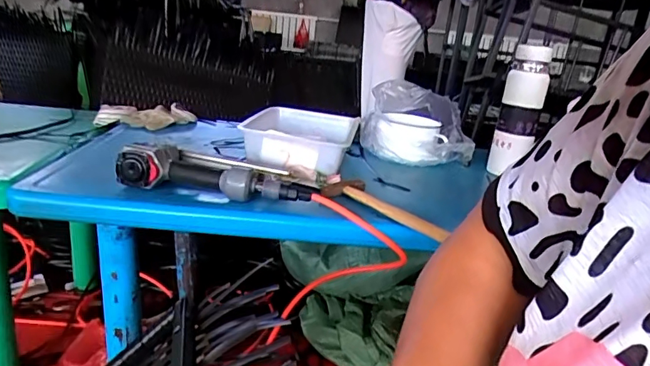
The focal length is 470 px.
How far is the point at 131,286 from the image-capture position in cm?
77.6

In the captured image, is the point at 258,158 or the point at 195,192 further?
the point at 258,158

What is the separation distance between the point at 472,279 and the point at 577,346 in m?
0.114

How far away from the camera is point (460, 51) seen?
5.997 feet

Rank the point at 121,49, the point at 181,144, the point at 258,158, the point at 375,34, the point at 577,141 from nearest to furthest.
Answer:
the point at 577,141 < the point at 258,158 < the point at 181,144 < the point at 121,49 < the point at 375,34

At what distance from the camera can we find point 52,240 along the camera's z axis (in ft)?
4.895

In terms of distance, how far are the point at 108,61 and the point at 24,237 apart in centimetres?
66.1

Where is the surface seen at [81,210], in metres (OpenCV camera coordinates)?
(-0.343, 0.039, 0.656)

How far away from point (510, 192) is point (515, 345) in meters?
0.111

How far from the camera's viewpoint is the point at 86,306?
1.252m

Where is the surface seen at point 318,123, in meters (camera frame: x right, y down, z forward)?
(-0.015, -0.140, 1.088)

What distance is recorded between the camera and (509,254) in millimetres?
316

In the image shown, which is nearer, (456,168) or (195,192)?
(195,192)

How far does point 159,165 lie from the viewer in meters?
0.691

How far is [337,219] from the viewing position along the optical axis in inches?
27.04

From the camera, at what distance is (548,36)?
5.825 ft

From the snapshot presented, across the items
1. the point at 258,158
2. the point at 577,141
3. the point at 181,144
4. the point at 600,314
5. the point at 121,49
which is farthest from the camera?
the point at 121,49

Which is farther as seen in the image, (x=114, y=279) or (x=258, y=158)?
(x=258, y=158)

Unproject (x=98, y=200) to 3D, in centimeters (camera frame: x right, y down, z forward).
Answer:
(-31.9, 2.4, 65.4)

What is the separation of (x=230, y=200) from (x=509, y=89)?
2.164ft

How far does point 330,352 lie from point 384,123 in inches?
22.29

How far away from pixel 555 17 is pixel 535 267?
1787 millimetres

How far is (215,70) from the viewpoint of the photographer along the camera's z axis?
180.7 centimetres
